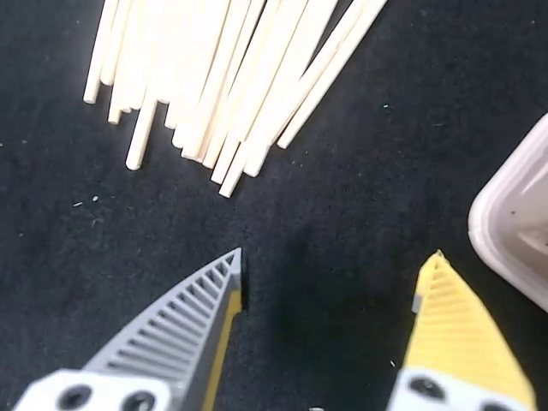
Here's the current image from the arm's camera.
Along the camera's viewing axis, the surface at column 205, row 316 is 4 in out.
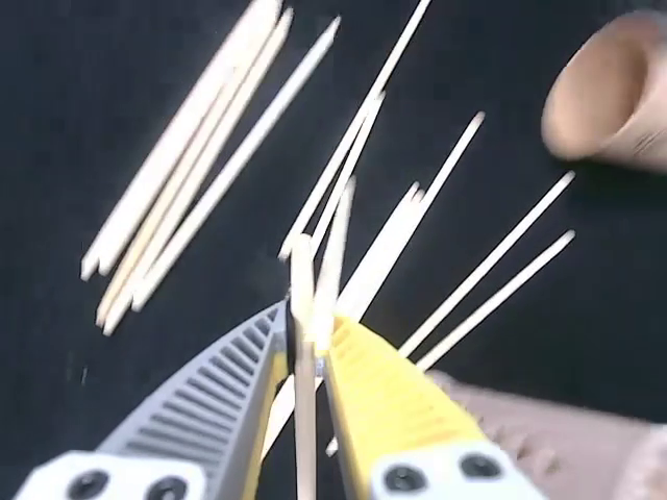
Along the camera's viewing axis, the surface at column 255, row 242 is 11 in out.
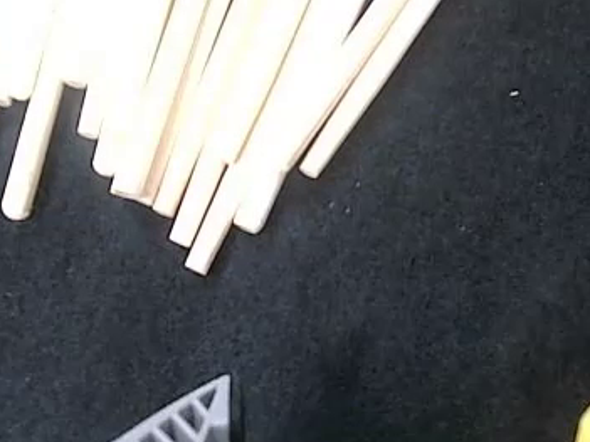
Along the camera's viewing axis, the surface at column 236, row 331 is 7 in out.
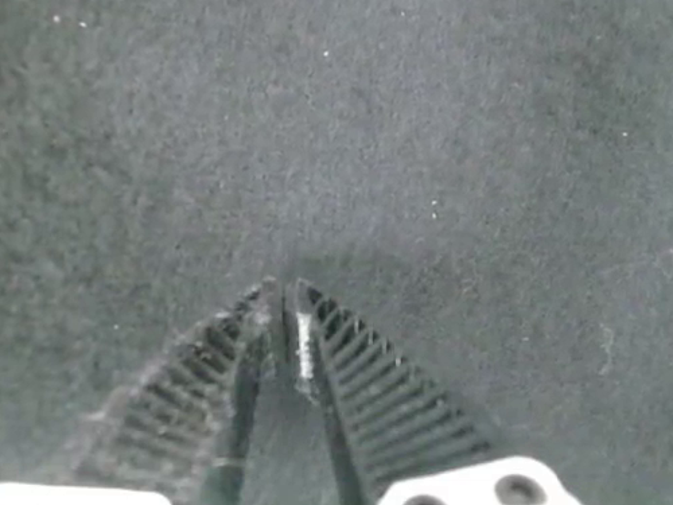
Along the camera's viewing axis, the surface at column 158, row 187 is 5 in out.
